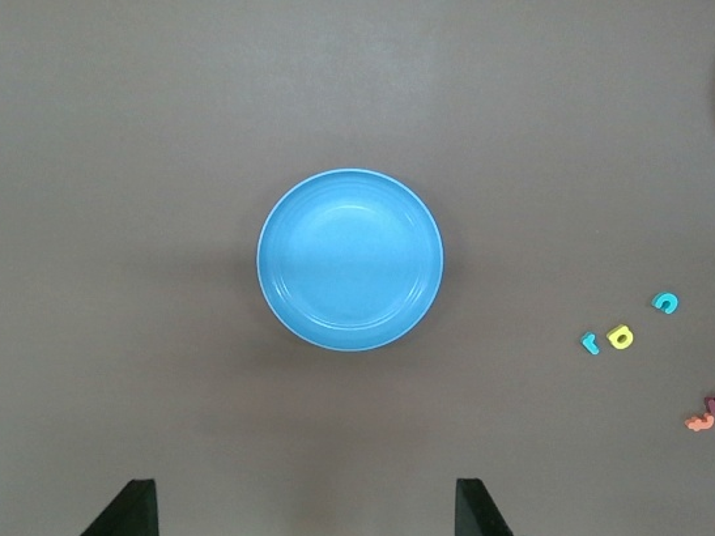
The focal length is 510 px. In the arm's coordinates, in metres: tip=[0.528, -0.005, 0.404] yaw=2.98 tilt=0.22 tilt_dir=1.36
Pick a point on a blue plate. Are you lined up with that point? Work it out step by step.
Blue plate: at (349, 247)
Where the gripper would land: (333, 241)
Error right in the image ~ 0.016 m
Error up in the image ~ -0.007 m
Image right, in the arm's axes = (cos(yaw), sin(yaw)) = (cos(2.98), sin(2.98)) = (-0.987, 0.161)
Image up, in the arm's axes = (-sin(yaw), cos(yaw)) = (-0.161, -0.987)
Move = error right * image right + error up * image up = 0.016 * (-0.987, 0.161) + (-0.007) * (-0.161, -0.987) = (-0.015, 0.009) m
New position = tip + move = (0.528, -0.005) + (-0.015, 0.009) = (0.513, 0.004) m
Length of the move = sqrt((-0.015)**2 + 0.009**2) = 0.017 m
Lined up (within 0.02 m)? 0.017 < 0.02, so yes
